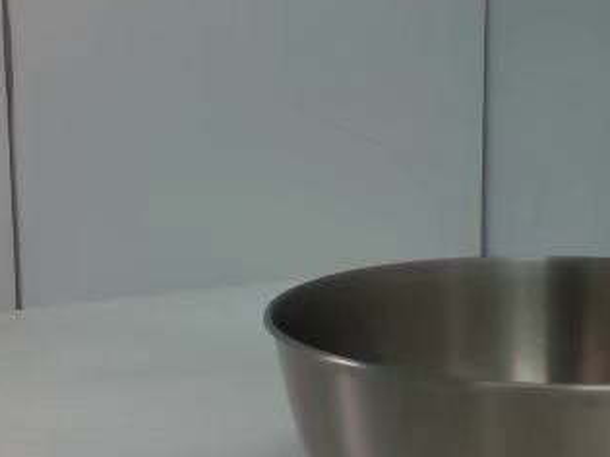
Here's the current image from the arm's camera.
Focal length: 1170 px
how far is the bowl seen at (574, 428) from the spot at (502, 345) in real life
In cm, please. Leave out the unit.
18.4
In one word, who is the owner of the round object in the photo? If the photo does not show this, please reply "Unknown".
Unknown
Can you tell me whether the spot at (256, 293) or the bowl seen at (574, 428) is closer to the camera?
bowl seen at (574, 428)
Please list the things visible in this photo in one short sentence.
A metal bowl stands on a white surface in front of a pale grey panelled wall.
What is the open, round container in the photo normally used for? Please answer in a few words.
Holding or mixing food
